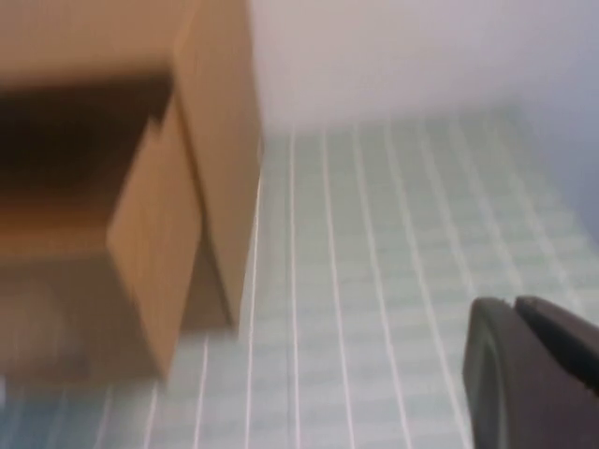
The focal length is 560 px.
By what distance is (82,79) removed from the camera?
0.462 m

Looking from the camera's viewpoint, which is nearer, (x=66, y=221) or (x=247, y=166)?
(x=66, y=221)

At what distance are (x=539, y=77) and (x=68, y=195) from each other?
0.662m

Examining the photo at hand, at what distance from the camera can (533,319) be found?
0.312ft

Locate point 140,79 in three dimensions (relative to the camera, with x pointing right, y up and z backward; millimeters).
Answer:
(-117, 118, -442)

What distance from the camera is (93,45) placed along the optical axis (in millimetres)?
465

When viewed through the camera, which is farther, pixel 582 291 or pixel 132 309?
pixel 582 291

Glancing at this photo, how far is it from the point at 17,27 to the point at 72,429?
0.381 metres

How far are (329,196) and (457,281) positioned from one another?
0.216 m

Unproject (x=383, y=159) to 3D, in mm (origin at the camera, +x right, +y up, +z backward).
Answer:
(130, 102, -808)

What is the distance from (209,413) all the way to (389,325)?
201 millimetres

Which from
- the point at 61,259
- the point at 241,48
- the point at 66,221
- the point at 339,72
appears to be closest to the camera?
the point at 61,259

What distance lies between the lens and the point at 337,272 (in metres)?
0.655

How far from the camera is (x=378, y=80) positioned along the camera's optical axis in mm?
828

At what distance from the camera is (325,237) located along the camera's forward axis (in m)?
0.704

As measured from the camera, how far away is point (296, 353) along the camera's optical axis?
57.9 centimetres

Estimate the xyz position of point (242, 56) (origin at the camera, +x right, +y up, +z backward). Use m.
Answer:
(-0.059, 0.210, -0.681)

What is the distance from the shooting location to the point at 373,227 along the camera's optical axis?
70.3 centimetres

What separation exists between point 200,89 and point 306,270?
0.263 metres

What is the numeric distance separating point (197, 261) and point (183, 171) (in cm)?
11.7

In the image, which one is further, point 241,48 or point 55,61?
point 241,48

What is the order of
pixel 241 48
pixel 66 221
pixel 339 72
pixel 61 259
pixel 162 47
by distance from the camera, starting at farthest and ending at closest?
1. pixel 339 72
2. pixel 241 48
3. pixel 66 221
4. pixel 162 47
5. pixel 61 259

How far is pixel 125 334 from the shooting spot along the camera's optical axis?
0.354 metres
